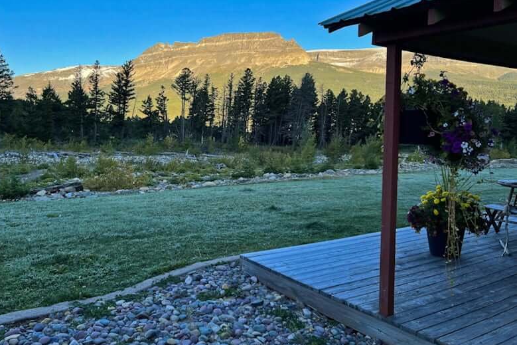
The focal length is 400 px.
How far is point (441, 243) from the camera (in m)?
3.232
